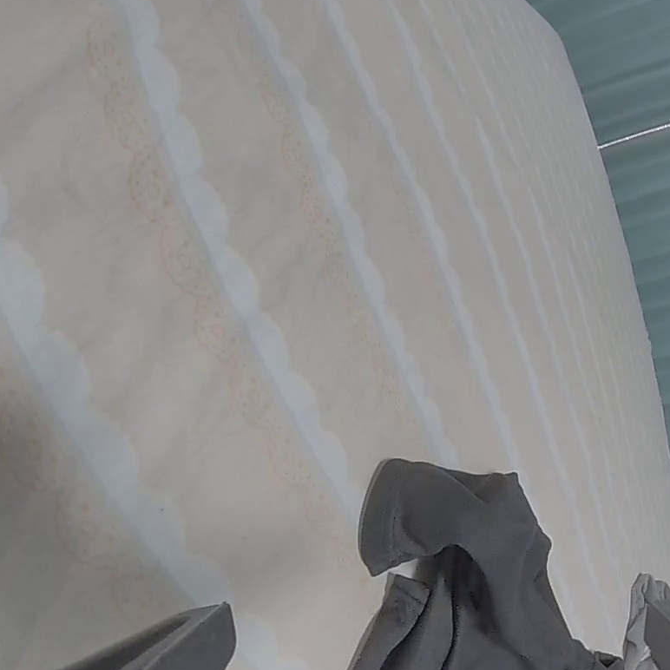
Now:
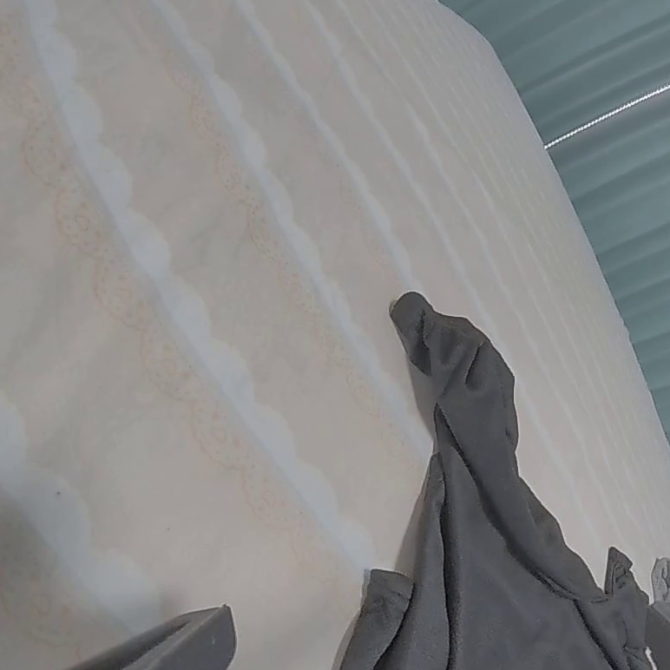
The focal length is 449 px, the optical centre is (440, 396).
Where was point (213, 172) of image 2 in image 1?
[298, 206]
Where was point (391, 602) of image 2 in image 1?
[409, 604]
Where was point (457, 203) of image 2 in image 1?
[509, 224]
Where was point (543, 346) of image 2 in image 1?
[567, 367]
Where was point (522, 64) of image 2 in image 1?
[588, 62]
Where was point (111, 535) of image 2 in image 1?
[201, 542]
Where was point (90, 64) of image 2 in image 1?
[190, 89]
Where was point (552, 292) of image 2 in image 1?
[584, 310]
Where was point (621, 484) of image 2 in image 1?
[618, 501]
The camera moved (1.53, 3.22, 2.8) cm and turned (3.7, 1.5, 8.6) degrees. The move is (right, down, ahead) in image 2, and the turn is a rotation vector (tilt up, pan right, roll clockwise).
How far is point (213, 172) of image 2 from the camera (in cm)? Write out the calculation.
In image 1: (298, 206)
Lens distortion: too large to triangulate
Depth by eye ≈ 16.9 cm
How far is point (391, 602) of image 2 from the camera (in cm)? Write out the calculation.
In image 1: (409, 604)
Lens distortion: too large to triangulate
Depth by eye ≈ 17.1 cm
